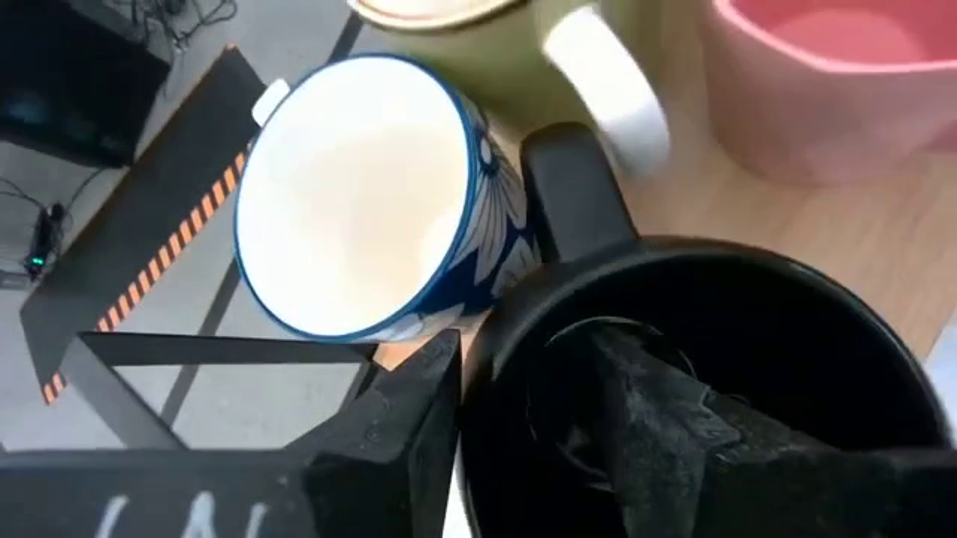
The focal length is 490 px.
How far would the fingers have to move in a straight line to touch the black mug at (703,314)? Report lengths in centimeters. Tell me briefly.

The black mug at (703,314) is located 5 centimeters from the end effector's fingertips.

